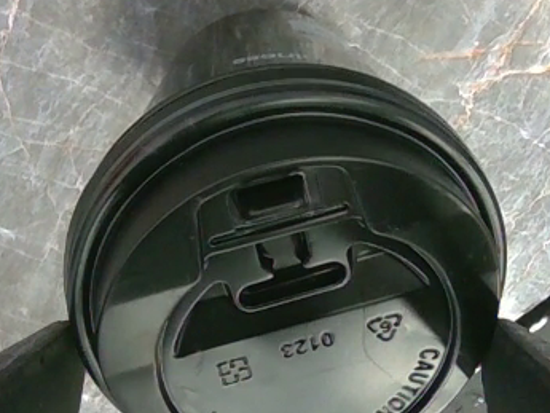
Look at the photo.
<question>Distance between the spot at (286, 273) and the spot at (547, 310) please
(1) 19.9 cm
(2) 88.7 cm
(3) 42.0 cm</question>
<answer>(1)</answer>
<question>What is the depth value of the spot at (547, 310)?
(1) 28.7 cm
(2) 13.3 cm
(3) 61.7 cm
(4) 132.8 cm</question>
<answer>(1)</answer>
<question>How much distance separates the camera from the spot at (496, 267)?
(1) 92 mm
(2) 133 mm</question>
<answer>(2)</answer>
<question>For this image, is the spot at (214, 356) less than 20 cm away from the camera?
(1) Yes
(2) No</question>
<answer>(1)</answer>
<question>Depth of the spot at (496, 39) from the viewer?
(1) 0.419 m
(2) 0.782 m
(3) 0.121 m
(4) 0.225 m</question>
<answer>(4)</answer>
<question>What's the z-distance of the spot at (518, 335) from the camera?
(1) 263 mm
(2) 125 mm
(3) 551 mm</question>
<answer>(2)</answer>
